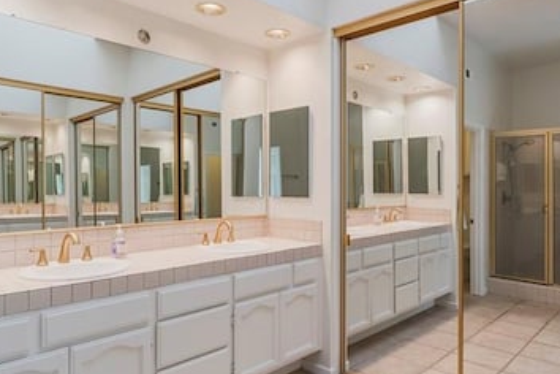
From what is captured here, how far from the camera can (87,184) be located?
8.00 feet

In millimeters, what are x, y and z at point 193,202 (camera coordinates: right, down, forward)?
(-613, 108, 2941)

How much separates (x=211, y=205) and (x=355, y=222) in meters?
1.13

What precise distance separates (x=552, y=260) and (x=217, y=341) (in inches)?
86.1

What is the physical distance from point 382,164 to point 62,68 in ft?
8.11

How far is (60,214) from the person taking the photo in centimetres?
230

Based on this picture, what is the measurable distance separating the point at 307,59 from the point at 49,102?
1.71 metres

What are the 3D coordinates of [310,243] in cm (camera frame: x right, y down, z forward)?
(22, 40, 288)

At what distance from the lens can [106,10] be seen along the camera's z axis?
2.45m

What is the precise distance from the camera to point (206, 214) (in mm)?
2998

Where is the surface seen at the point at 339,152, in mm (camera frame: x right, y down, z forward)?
(430, -243, 2900)

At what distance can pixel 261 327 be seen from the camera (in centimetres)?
244

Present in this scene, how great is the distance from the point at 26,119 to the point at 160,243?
104cm

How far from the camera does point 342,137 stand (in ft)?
9.59

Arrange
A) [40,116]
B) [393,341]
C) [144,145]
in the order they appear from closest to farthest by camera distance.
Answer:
[40,116], [144,145], [393,341]

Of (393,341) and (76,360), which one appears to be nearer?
(76,360)

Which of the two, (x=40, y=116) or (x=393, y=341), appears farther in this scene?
(x=393, y=341)

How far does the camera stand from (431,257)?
342 centimetres

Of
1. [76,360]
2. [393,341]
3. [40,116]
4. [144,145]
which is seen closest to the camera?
[76,360]

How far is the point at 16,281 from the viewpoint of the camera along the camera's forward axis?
1.75 m

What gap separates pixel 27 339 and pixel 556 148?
2840mm

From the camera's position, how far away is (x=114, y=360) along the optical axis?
1822 mm

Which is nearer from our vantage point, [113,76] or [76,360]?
[76,360]
